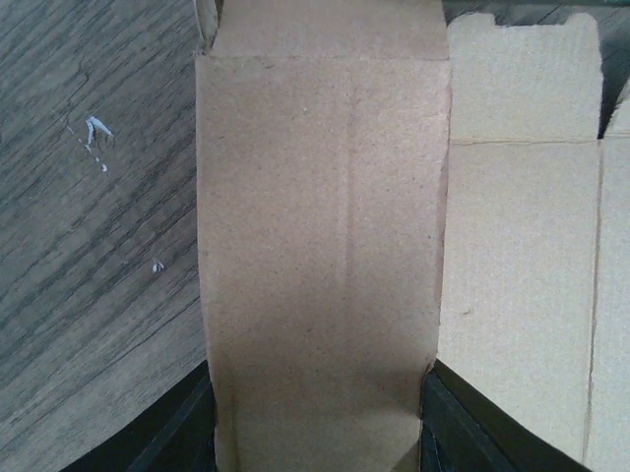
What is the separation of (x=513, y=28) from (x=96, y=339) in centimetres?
22.4

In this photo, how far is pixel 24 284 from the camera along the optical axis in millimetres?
166

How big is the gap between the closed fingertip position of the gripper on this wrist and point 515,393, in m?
0.123

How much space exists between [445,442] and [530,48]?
16.2 centimetres

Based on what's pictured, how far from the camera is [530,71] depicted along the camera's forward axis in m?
0.160

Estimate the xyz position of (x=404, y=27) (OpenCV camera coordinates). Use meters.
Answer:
(0.016, -0.039, 0.071)

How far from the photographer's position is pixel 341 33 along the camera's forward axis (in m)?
0.071

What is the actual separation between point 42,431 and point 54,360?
34 mm

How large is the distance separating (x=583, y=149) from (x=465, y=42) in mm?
68

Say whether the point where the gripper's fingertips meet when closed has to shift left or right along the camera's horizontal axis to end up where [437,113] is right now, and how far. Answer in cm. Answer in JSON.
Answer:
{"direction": "right", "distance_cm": 2.2}

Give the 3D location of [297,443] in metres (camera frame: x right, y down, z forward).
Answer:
(-0.005, 0.044, 0.082)

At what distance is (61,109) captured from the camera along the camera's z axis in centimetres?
16.0

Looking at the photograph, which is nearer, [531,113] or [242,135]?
[242,135]

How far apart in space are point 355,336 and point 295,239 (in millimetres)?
23

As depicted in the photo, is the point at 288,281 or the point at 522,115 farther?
the point at 522,115

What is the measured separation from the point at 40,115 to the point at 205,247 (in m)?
0.138

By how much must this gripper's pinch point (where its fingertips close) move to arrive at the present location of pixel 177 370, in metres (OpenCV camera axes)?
(-0.064, 0.024, 0.076)

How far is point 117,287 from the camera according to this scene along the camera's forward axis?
0.549 feet

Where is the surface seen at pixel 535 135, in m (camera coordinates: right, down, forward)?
(0.092, -0.044, 0.162)

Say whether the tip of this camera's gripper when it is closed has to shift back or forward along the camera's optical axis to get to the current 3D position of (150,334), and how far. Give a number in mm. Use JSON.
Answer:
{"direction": "forward", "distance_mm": 74}

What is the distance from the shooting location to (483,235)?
0.167 m

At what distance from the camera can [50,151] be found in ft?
0.530

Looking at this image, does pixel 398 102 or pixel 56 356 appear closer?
pixel 398 102

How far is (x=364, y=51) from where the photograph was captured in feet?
0.233

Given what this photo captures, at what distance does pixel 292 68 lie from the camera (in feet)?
0.233
